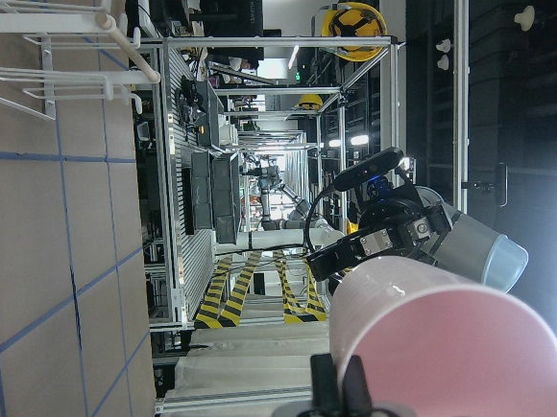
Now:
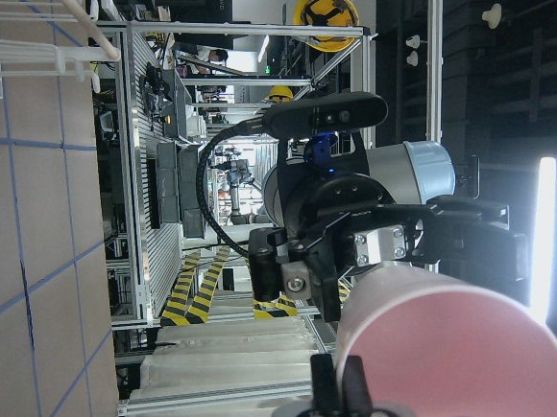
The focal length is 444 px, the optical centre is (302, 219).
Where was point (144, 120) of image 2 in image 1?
[179, 131]
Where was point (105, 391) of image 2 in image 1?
[143, 390]
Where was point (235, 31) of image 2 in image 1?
[266, 43]
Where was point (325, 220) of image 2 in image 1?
moved
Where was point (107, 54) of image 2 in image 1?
[147, 77]
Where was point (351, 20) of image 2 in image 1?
[379, 30]
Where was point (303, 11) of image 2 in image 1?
[332, 23]
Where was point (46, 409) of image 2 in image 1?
[91, 404]
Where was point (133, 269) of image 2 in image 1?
[168, 274]
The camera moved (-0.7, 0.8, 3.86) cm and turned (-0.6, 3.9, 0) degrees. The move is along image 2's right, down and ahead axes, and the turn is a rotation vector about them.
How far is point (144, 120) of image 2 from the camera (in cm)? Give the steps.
In image 1: (179, 131)
Lens distortion: small
Without the rotation = (179, 131) rotated by (0.6, -3.9, 0) degrees = (145, 124)
Disparity in y = 124 − 120 = 4 px, too small to triangulate
Depth by eye ≈ 183.4 cm
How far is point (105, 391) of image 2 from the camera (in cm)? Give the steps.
In image 1: (143, 390)
Lens distortion: small
Without the rotation = (143, 390) rotated by (0.6, -3.9, 0) degrees = (109, 389)
Disparity in x = 109 − 105 = 4 px, too small to triangulate
Depth by eye ≈ 112.3 cm
